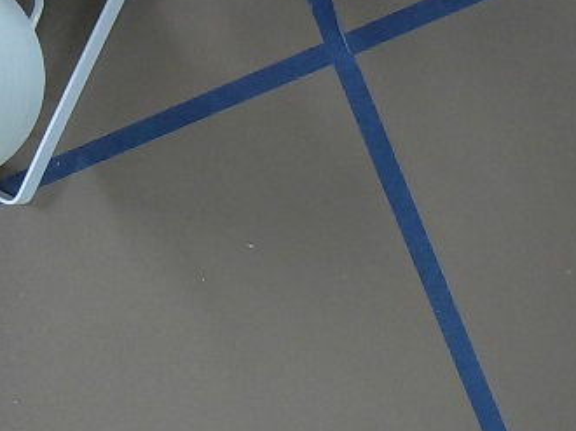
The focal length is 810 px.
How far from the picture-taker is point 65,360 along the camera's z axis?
0.358 metres

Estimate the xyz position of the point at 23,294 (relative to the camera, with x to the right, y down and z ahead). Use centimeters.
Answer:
(-11.6, 3.5, 35.8)

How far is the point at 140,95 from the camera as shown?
1.157 feet

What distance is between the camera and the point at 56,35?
35.3 centimetres

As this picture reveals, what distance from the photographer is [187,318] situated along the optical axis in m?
0.354

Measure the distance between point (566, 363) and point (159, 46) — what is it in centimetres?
22.1

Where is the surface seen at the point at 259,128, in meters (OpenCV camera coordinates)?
(-0.012, -0.037, 0.350)

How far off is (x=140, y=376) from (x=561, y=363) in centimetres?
18.2

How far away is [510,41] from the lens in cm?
34.2

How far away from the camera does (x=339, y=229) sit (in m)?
0.348

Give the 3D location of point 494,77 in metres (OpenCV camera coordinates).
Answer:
(0.087, -0.058, 0.342)

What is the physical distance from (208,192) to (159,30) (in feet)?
0.237

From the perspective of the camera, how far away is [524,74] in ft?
1.120

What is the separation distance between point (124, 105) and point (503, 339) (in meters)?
0.191

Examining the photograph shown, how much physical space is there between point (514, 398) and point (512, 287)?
48 millimetres

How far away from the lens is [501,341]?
34.5cm

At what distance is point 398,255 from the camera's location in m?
0.347

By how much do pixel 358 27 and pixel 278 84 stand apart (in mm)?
42
